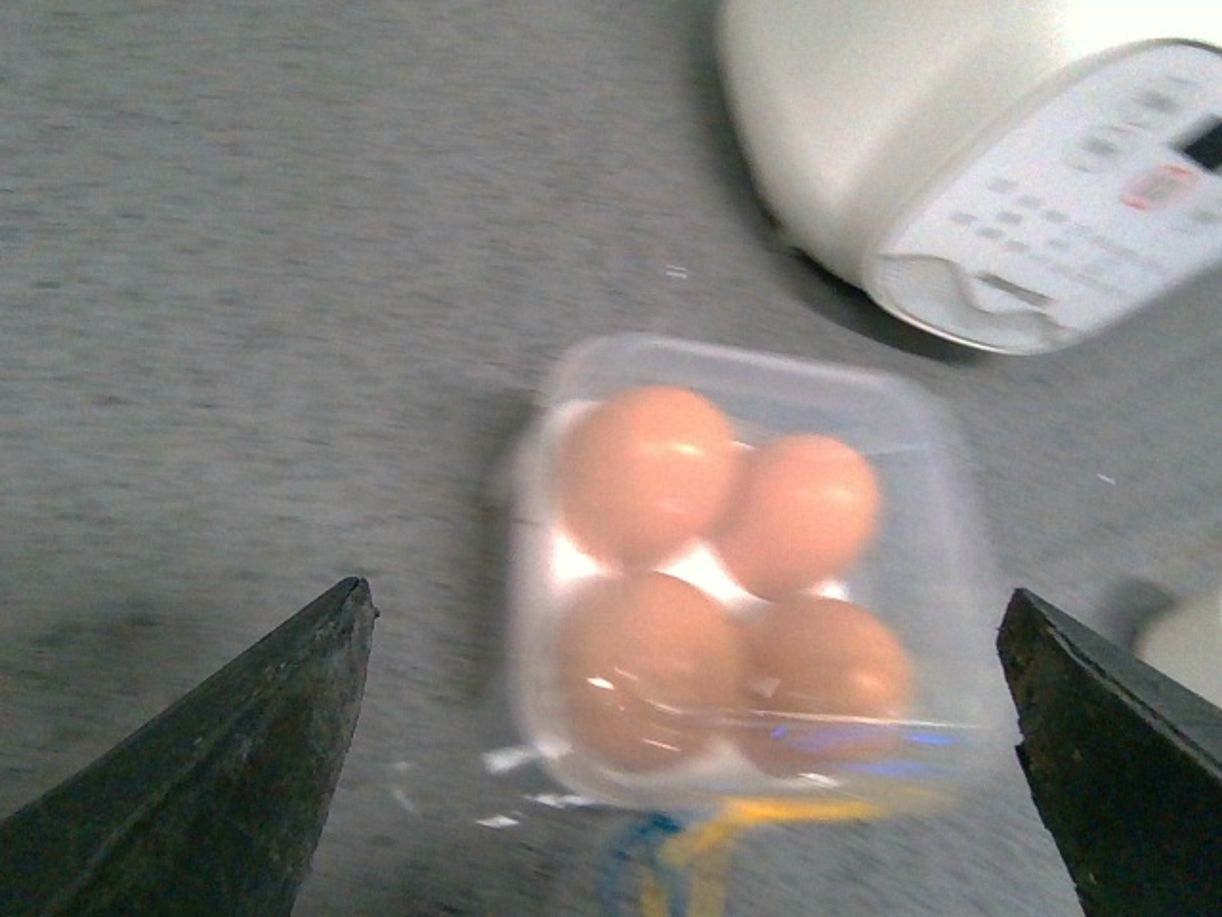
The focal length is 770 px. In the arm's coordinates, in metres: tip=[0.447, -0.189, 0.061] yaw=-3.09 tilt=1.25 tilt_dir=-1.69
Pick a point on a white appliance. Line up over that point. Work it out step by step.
White appliance: at (999, 163)
Going straight down, the gripper lands at: (452, 800)
Error right in the picture ≈ 0.117 m
Error up in the picture ≈ 0.183 m
Picture right, in the arm's axes = (cos(yaw), sin(yaw)) = (cos(-3.09), sin(-3.09)) = (-0.999, -0.052)
Picture up, in the arm's axes = (-sin(yaw), cos(yaw)) = (0.052, -0.999)
Move = error right · picture right + error up · picture up = 0.117 · (-0.999, -0.052) + 0.183 · (0.052, -0.999) = (-0.107, -0.189) m
Target = tip + move = (0.447, -0.189) + (-0.107, -0.189) = (0.340, -0.378) m
Distance to move = √((-0.107)² + (-0.189)²) = 0.217 m
Lined up before the move (within 0.02 m)? 0.217 ≥ 0.02, so no
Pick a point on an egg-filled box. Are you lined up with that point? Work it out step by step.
Egg-filled box: at (749, 616)
Going straight down, the gripper lands at: (452, 800)
Error right in the picture ≈ 0.046 m
Error up in the picture ≈ 0.033 m
Picture right, in the arm's axes = (cos(yaw), sin(yaw)) = (cos(-3.09), sin(-3.09)) = (-0.999, -0.052)
Picture up, in the arm's axes = (-sin(yaw), cos(yaw)) = (0.052, -0.999)
Move = error right · picture right + error up · picture up = 0.046 · (-0.999, -0.052) + 0.033 · (0.052, -0.999) = (-0.044, -0.035) m
Target = tip + move = (0.447, -0.189) + (-0.044, -0.035) = (0.403, -0.224) m
Distance to move = √((-0.044)² + (-0.035)²) = 0.056 m
Lined up (within 0.02 m)? 0.056 ≥ 0.02, so no
